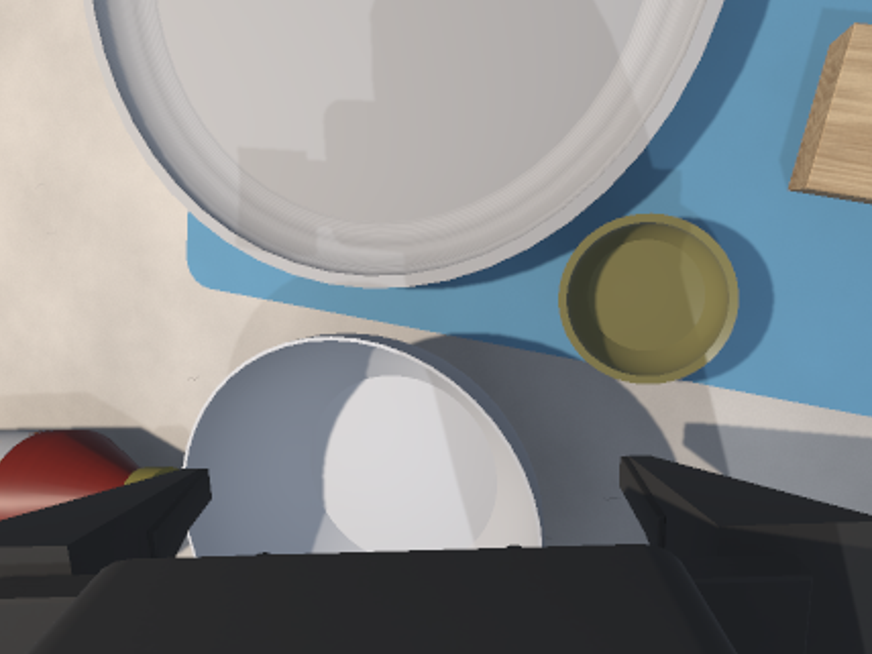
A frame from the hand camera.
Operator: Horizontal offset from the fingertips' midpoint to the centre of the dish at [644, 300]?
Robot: 54 millimetres.
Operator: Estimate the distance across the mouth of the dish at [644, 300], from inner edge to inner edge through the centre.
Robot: 55 millimetres.
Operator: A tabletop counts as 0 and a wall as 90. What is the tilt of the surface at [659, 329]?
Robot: 0 deg.
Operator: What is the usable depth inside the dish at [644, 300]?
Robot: 13 millimetres.
